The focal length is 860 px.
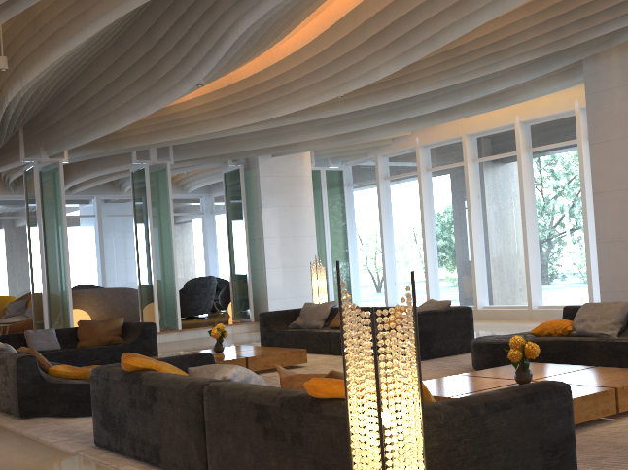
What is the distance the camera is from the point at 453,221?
1671 centimetres

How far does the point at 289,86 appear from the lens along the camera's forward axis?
12281mm

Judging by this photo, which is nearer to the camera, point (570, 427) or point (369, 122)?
point (570, 427)

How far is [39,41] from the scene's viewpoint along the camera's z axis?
920 centimetres

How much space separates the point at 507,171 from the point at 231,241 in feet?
20.1

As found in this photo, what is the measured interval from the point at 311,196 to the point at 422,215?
98.5 inches

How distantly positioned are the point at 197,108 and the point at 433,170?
17.4 ft

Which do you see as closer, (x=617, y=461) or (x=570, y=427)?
(x=570, y=427)

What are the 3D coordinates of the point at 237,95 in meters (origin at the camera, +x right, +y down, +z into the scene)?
(-1.12, -2.08, 13.13)

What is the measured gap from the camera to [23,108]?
1349cm

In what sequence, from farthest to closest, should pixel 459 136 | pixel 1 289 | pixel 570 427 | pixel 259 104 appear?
1. pixel 1 289
2. pixel 459 136
3. pixel 259 104
4. pixel 570 427

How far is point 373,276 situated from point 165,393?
1389 centimetres

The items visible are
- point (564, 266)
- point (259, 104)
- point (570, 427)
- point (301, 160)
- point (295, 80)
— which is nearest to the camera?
point (570, 427)

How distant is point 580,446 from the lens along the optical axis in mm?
4938

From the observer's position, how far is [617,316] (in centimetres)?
809

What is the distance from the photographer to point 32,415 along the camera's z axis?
8.07m

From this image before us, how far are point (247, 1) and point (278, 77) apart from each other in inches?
164

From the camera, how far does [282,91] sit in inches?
490

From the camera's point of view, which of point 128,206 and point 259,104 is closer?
point 259,104

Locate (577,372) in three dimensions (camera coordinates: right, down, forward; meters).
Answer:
(2.04, 1.07, 6.48)

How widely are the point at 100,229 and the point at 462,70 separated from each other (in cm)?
1466

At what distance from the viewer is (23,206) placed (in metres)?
22.8

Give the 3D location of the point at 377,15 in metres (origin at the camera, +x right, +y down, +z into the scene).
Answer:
(0.71, -2.43, 9.56)
